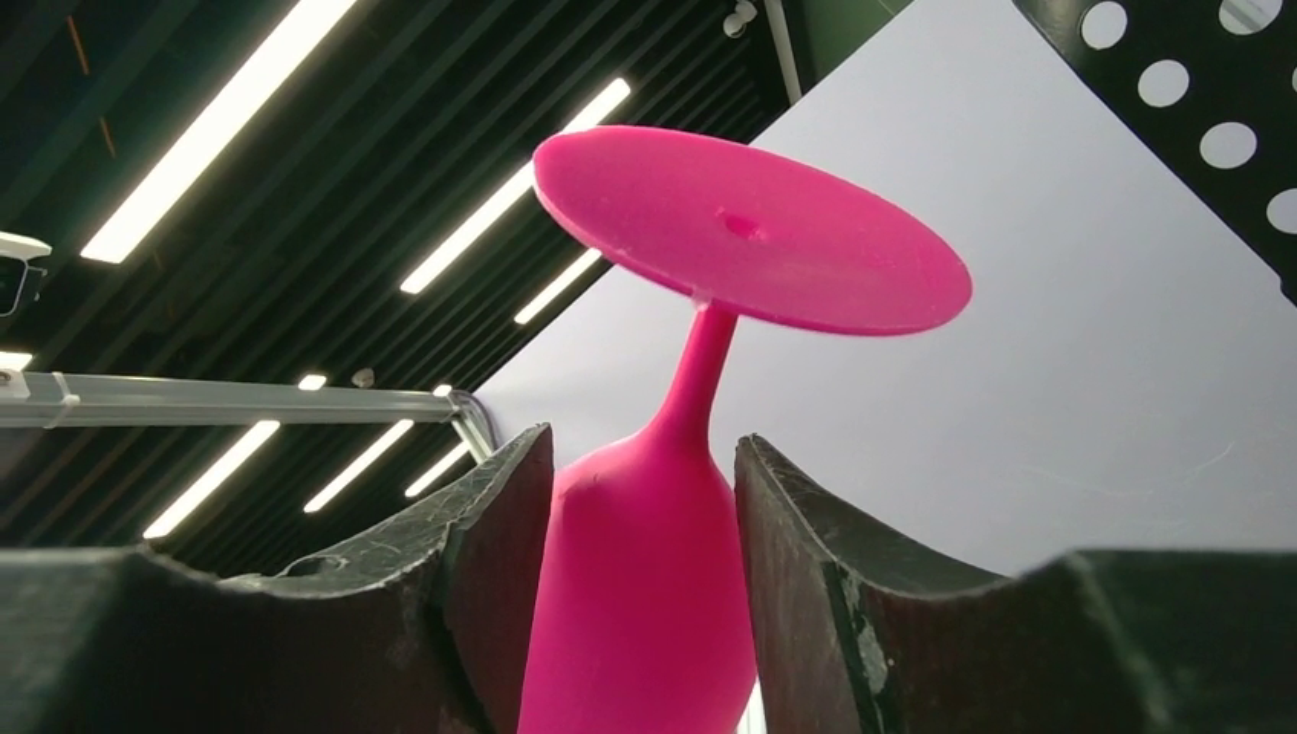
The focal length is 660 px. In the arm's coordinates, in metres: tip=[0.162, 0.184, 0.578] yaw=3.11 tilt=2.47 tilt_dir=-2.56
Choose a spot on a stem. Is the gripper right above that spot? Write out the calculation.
Stem: at (682, 419)
Going straight down, the gripper lands at: (707, 550)
Offset right in the picture ~ 0.009 m, after correcting for the viewing angle (in raw pixels, the point is left of the landing spot)
Offset up in the picture ~ -0.014 m, after correcting for the viewing angle (in raw pixels, the point is above the landing spot)
Picture right, in the arm's axes = (cos(yaw), sin(yaw)) = (cos(3.11), sin(3.11)) = (-1.000, 0.032)
Picture up, in the arm's axes = (-sin(yaw), cos(yaw)) = (-0.032, -1.000)
Move = offset right * picture right + offset up * picture up = 0.009 * (-1.000, 0.032) + (-0.014) * (-0.032, -1.000) = (-0.009, 0.014) m
Goal = tip + move = (0.162, 0.184) + (-0.009, 0.014) = (0.153, 0.198) m
Distance to move = sqrt((-0.009)**2 + 0.014**2) = 0.017 m
Lined up (within 0.02 m)? 0.017 < 0.02, so yes
